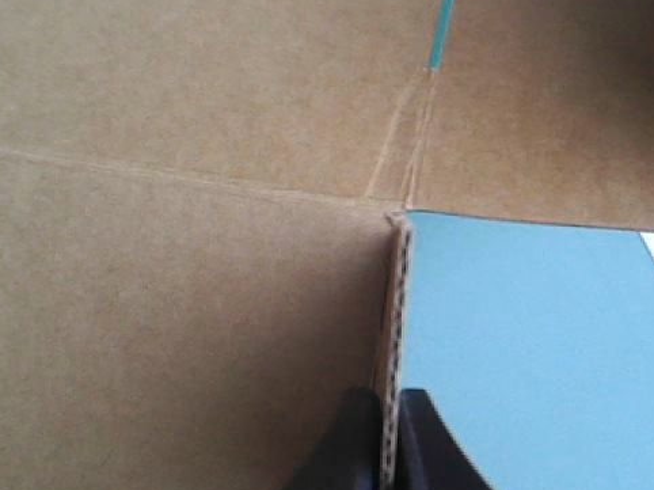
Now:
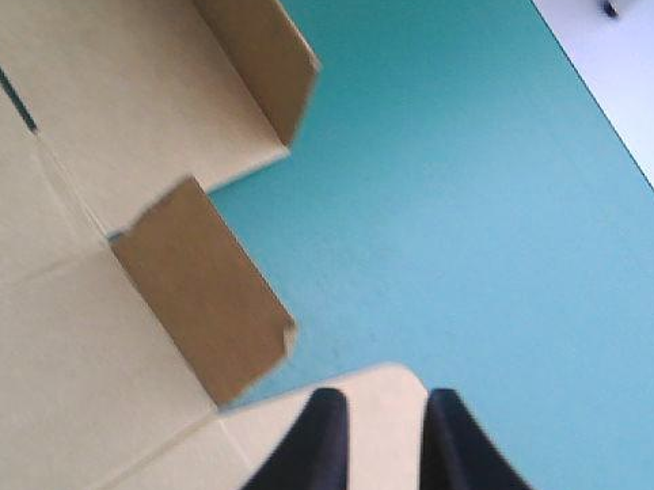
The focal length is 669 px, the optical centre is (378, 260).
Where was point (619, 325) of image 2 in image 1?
[555, 302]
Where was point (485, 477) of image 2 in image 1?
on the gripper
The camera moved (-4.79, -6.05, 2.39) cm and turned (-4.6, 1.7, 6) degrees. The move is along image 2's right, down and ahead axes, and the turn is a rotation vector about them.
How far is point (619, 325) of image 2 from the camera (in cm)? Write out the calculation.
Match in image 1: (555, 302)
Lens distortion: small
Corrected for the turn = (555, 302) rotated by (4.6, -1.7, -6) degrees = (534, 231)
Shift in y = 231 - 325 = -94 px
Pixels from centre = 231 - 260 = -29 px
Depth = (focal length * move down - pixels from centre * move ahead) / shift = (669 * (-6.05) - (-29) * 2.39) / (-94) = (-4047.45 - (-69.31)) / (-94) = -3978.14 / (-94) = 42.3 cm
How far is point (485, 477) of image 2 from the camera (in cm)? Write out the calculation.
Match in image 1: it moves with the camera, so can't triangulate
Depth by eye: about 8.8 cm
